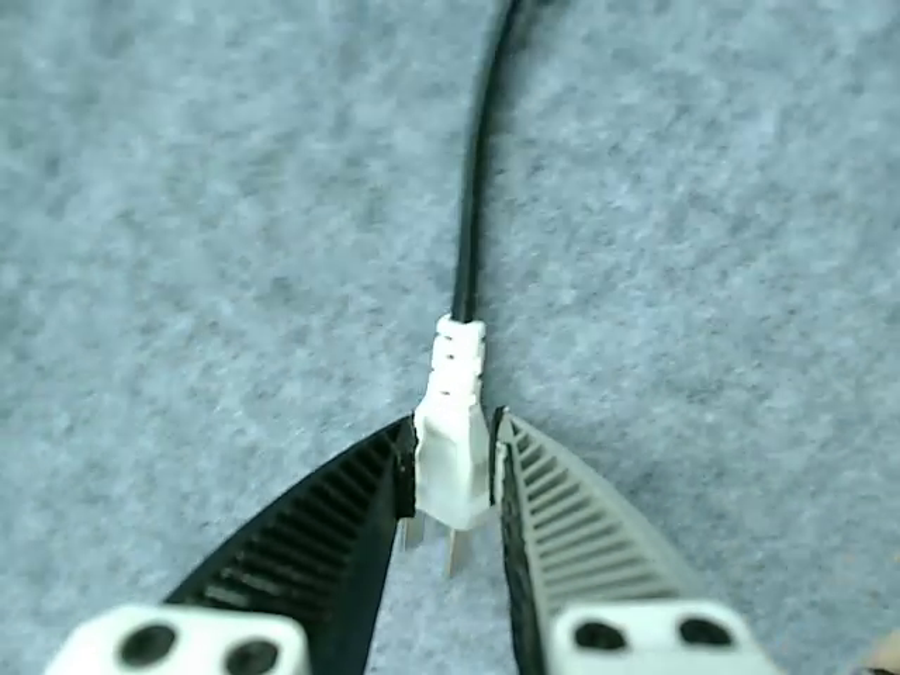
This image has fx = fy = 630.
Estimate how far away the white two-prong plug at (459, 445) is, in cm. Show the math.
True size ~ 1.4 cm
Edge pixels: (417, 441), (488, 448)
Size in the image = sqrt((488 - 417)**2 + (448 - 441)**2) = 71 px
Depth = focal length * true size / size in the image = 630 * 1.4 / 71 = 12.4 cm
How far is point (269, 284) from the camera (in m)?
0.120
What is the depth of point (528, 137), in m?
0.108
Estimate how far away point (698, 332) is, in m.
0.123
